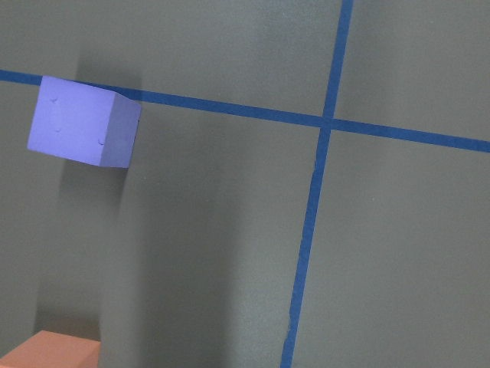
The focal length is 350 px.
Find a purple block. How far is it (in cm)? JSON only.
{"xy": [84, 122], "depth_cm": 27.4}
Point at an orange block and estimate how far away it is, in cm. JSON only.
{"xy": [50, 351], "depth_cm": 31.1}
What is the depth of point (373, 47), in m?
0.322
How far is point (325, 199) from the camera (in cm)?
32.7
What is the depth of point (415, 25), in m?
0.320
